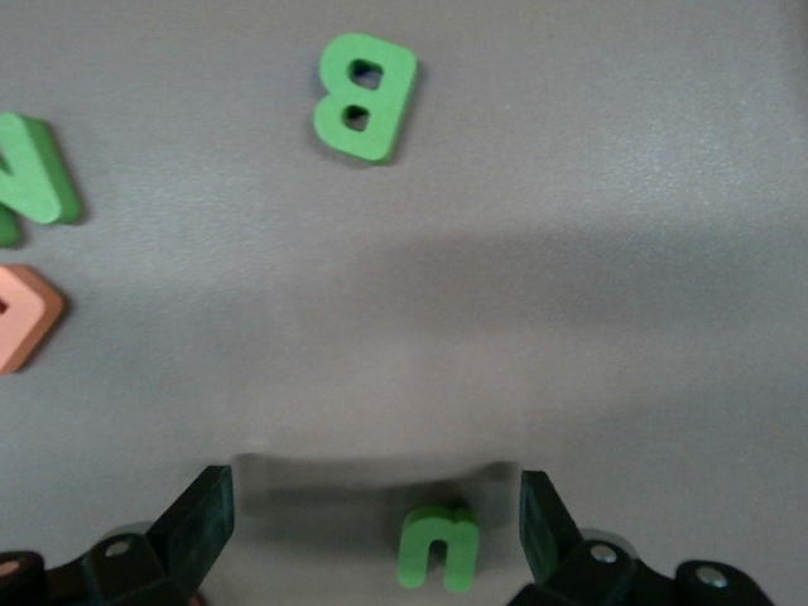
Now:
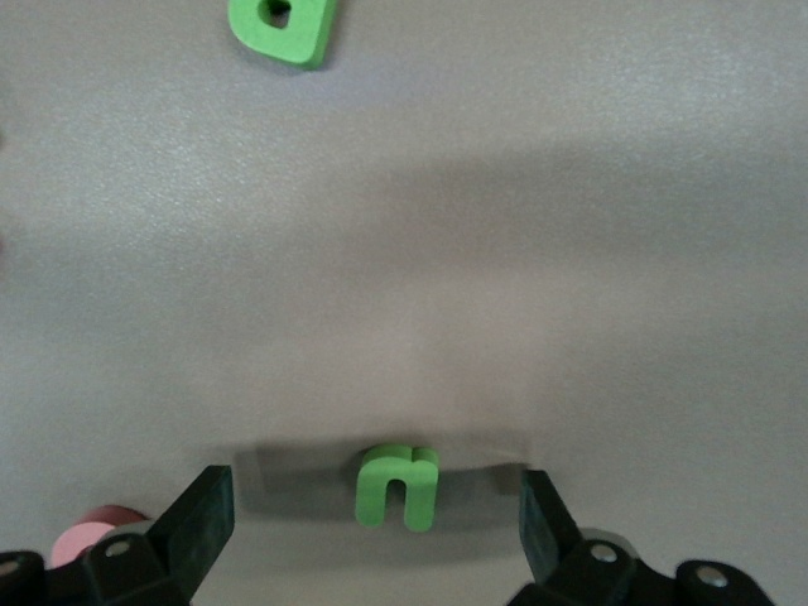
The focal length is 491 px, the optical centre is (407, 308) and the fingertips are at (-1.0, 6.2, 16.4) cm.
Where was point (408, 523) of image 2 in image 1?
[448, 584]
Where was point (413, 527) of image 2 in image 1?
[453, 588]
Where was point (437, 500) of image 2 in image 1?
[477, 562]
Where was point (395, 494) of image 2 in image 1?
[438, 556]
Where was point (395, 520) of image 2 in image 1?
[437, 582]
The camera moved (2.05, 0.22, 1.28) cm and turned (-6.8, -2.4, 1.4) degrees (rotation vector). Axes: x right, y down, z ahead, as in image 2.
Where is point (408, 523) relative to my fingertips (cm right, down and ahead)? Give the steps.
Match in image 1: (448, 584)
Lens distortion: small
Without the rotation = (448, 584) rotated by (6.8, 2.4, -1.4) degrees = (472, 512)
Parallax in x = 472 - 408 = 64 px
Pixels from centre = 472 - 407 = 65 px
Depth = (focal length * move right - pixels from centre * move ahead) / parallax = (491 * 2.05 - 65 * 1.28) / 64 = (1006.55 - 83.2) / 64 = 923.35 / 64 = 14.4 cm
Right of the camera = (x - centre x) * depth / focal length = (408 - 407) * 14.4 / 491 = 0.0 cm
Down from the camera = (y - centre y) * depth / focal length = (523 - 308) * 14.4 / 491 = 6.3 cm
Offset = (right, down, depth) - fingertips = (0.0, 6.3, 14.4) - (-1.0, 6.2, 16.4) = (1.0, 0.1, -2.0) cm
Between the fingers? yes
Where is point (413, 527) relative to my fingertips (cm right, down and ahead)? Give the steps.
Match in image 1: (453, 588)
Lens distortion: small
Without the rotation = (453, 588) rotated by (6.8, 2.4, -1.4) degrees = (476, 515)
Parallax in x = 476 - 413 = 63 px
Pixels from centre = 476 - 407 = 69 px
Depth = (focal length * move right - pixels from centre * move ahead) / parallax = (491 * 2.05 - 69 * 1.28) / 63 = (1006.55 - 88.32) / 63 = 918.23 / 63 = 14.6 cm
Right of the camera = (x - centre x) * depth / focal length = (413 - 407) * 14.6 / 491 = 0.2 cm
Down from the camera = (y - centre y) * depth / focal length = (527 - 308) * 14.6 / 491 = 6.5 cm
Offset = (right, down, depth) - fingertips = (0.2, 6.5, 14.6) - (-1.0, 6.2, 16.4) = (1.2, 0.3, -1.8) cm
Between the fingers? yes
